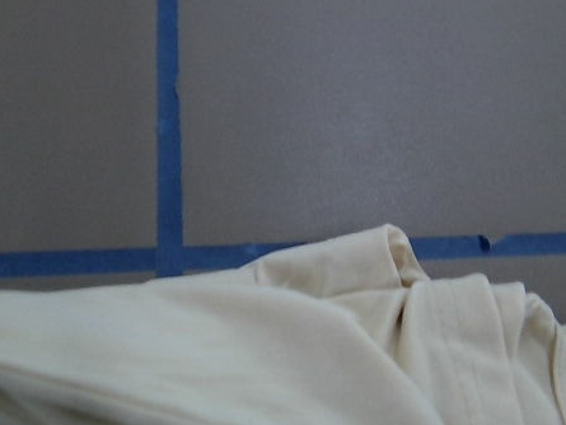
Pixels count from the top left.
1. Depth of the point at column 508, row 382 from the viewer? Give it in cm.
19.2 cm
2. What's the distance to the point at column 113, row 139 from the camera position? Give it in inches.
9.9 in
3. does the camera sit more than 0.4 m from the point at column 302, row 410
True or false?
false
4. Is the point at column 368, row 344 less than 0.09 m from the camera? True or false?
false
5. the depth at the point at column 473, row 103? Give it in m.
0.279 m
